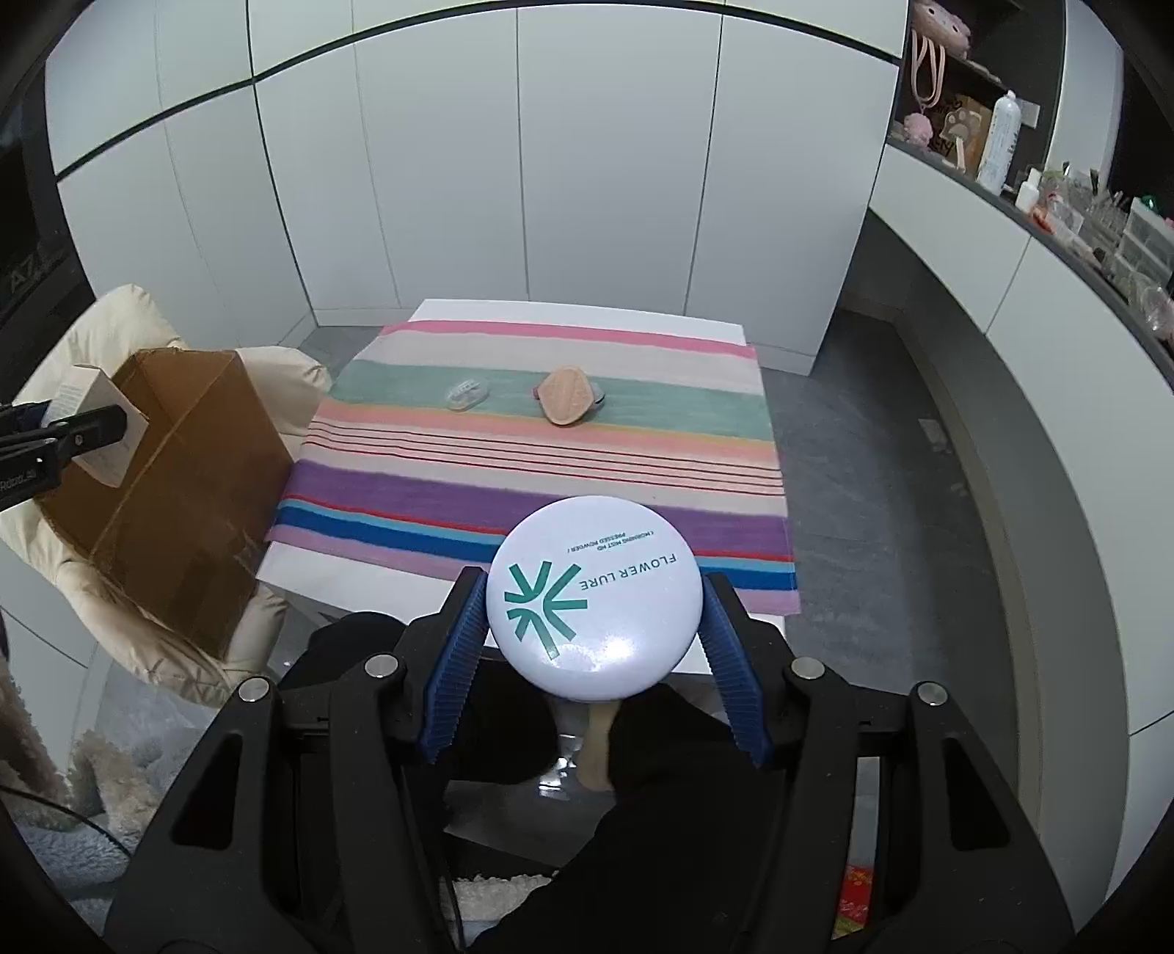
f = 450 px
What's the straight distance from the striped cloth seen at 401,481 over to the white round compact seen at 593,594?

42.4 centimeters

gripper aperture needed for the white round compact?

5.5 centimeters

Compare the depth of the striped cloth and the white round compact. Which is farther?

the striped cloth

